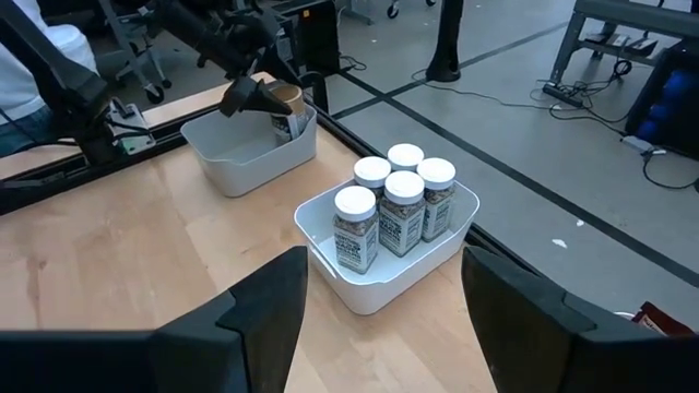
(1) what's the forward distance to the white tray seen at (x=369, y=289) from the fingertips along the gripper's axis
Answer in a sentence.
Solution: The white tray seen at (x=369, y=289) lies ahead of the gripper tips, along the gripper axis, by 0.210m.
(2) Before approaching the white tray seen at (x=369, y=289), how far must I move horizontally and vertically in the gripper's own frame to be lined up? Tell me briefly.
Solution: Move the gripper 0.008m right and 0.158m down.
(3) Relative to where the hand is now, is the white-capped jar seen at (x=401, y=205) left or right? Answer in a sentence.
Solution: Relative to my fingers, the white-capped jar seen at (x=401, y=205) is on my right.
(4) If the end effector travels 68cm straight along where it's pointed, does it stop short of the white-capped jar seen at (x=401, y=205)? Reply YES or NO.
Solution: NO
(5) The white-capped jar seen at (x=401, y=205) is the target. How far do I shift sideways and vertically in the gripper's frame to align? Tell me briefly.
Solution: It's 0.045m right and 0.094m down in the gripper's frame.
